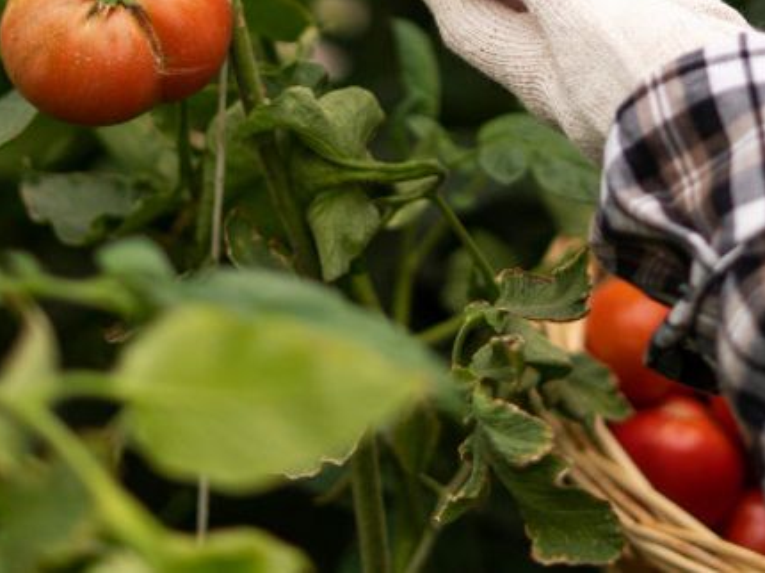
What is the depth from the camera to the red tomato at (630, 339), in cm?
285.2
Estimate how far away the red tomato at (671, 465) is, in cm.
280.9
